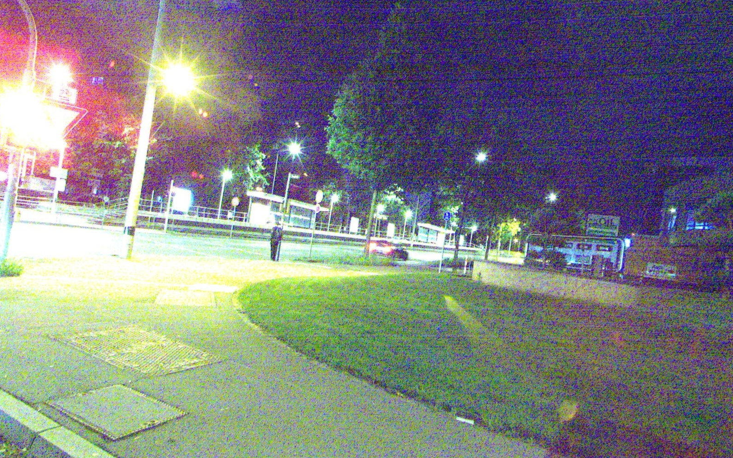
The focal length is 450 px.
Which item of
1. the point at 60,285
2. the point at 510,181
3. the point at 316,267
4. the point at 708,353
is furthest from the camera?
the point at 510,181

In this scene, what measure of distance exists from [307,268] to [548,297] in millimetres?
11220

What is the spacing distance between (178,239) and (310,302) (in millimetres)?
20149

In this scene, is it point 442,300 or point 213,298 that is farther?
point 213,298

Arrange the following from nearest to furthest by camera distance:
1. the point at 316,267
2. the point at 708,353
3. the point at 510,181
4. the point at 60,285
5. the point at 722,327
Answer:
the point at 708,353, the point at 722,327, the point at 60,285, the point at 316,267, the point at 510,181

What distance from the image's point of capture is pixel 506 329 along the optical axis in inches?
232

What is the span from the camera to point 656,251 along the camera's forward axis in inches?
2222

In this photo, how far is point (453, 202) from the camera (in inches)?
1494

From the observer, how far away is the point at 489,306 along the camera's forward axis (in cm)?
665

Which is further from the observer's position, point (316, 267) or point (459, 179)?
point (459, 179)

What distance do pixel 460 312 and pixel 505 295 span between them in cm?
109

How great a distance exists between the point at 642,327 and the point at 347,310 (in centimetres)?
405

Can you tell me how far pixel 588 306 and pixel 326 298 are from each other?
4139 mm

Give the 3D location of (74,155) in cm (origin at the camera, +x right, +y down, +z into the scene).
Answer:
(-3025, -732, 4651)

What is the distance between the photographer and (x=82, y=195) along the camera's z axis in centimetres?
5993

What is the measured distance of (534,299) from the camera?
6948 millimetres

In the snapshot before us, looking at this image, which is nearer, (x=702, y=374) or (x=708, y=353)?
(x=702, y=374)

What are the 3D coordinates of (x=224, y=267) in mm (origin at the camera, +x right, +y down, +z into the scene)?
(-4338, 1128, 13732)

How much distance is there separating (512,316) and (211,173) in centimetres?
5134

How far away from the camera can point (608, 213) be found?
59.4 m

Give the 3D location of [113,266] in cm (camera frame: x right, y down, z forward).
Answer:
(-636, 90, 1123)

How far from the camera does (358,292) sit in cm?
812

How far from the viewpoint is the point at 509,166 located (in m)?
37.3
